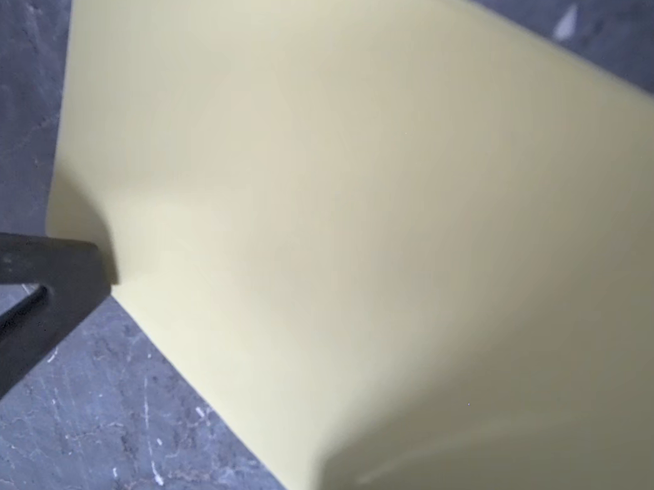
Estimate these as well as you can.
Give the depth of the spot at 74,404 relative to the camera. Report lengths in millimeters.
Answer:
156
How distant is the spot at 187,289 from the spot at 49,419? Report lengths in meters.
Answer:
0.120
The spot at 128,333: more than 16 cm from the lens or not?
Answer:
No
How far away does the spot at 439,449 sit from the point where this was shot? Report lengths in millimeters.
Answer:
75
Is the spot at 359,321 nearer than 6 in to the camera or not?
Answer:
Yes
